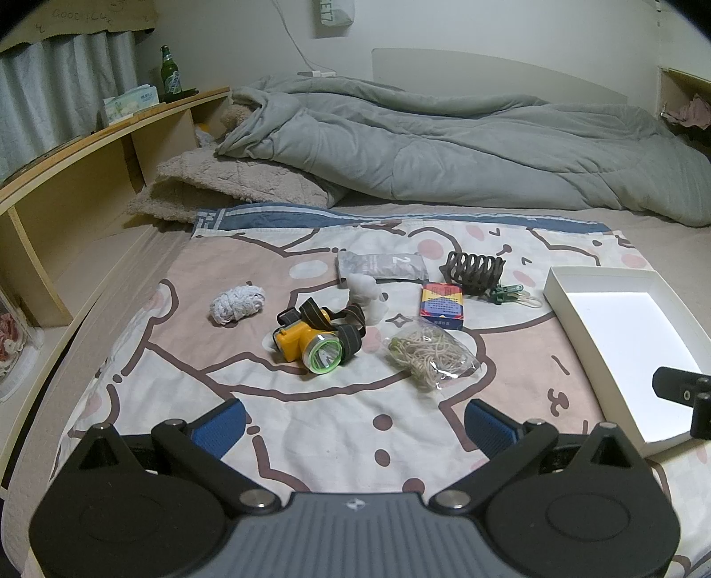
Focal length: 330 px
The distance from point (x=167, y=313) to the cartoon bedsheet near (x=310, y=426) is 295 millimetres.
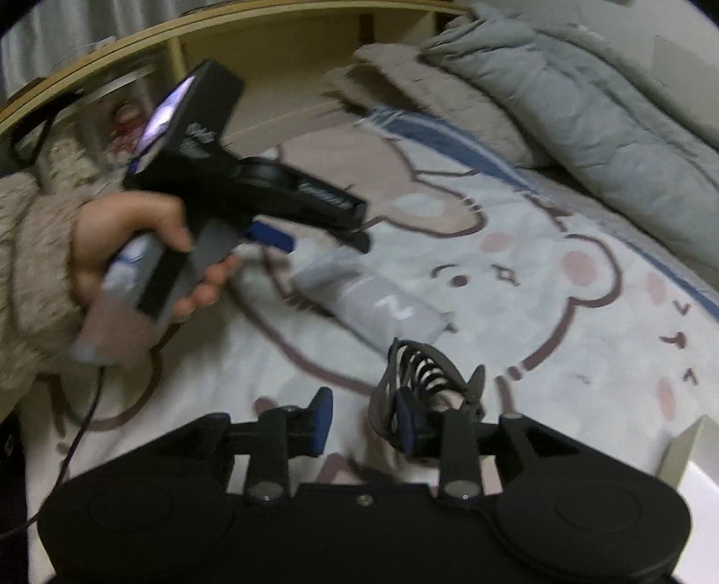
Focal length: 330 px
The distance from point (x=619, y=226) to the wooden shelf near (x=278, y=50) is 913 millimetres.
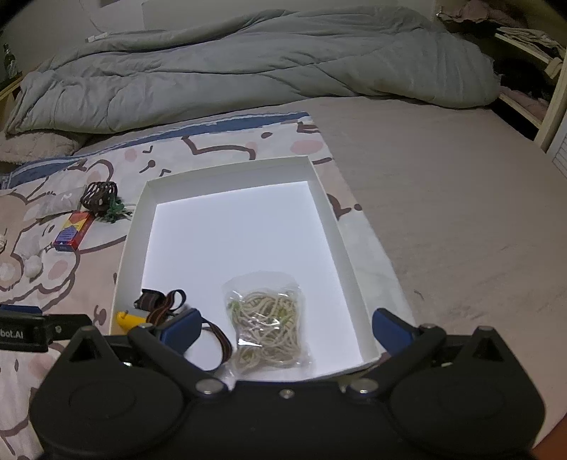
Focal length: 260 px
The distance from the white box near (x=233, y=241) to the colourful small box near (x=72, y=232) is 311 millimetres.
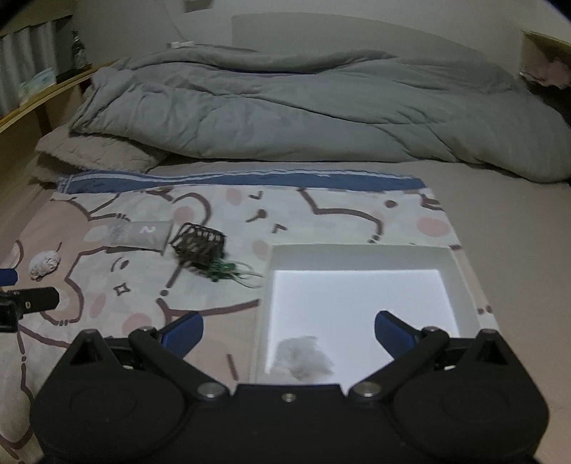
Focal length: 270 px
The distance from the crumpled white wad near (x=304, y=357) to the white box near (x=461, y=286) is 233 millimetres.
